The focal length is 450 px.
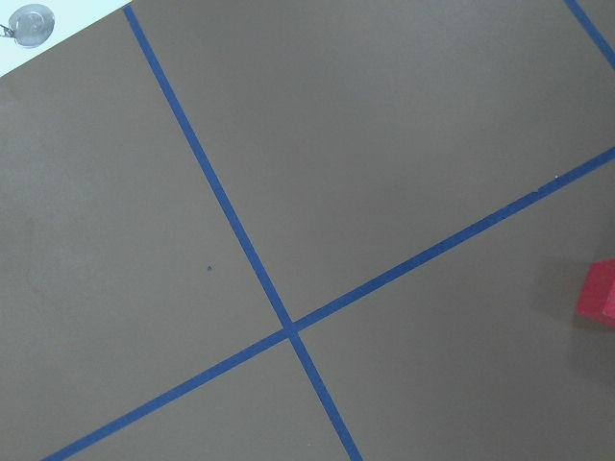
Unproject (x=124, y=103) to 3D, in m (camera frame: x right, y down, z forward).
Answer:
(-0.198, -0.140, 0.483)

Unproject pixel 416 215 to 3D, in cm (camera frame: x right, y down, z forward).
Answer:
(10.6, -1.6, 43.4)

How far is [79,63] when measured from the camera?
0.495 meters

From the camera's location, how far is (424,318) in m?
0.420

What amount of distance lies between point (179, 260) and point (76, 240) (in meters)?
0.115

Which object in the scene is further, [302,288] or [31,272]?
[31,272]

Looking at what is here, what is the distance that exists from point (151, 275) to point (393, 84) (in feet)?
1.028

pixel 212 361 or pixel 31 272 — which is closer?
pixel 212 361

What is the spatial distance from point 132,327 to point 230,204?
158mm

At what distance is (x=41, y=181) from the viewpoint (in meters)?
0.480

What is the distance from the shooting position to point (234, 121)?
18.38 inches

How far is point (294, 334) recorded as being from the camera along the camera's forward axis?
43.0cm

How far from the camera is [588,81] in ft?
1.425

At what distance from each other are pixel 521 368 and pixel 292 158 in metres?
0.293

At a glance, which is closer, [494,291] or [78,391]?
[494,291]

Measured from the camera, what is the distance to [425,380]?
16.24 inches

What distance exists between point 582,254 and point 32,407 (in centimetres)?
55.6

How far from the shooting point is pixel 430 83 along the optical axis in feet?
1.479

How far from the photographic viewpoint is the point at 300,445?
0.416m

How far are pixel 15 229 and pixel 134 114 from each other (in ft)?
0.577

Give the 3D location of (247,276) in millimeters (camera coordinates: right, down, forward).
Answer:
(-60, 44, 443)
